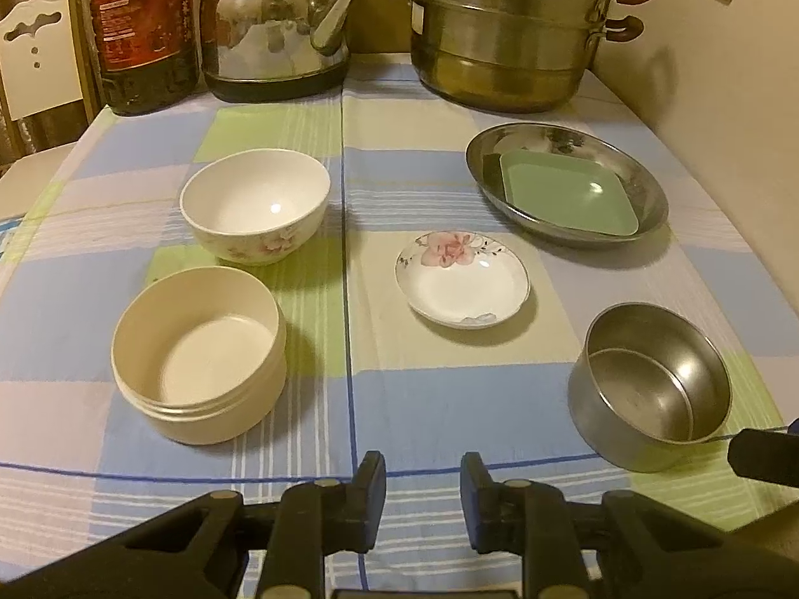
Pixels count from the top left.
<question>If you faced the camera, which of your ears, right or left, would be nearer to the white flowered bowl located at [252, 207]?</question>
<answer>Right</answer>
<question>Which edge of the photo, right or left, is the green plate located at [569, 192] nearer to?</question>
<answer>Right</answer>
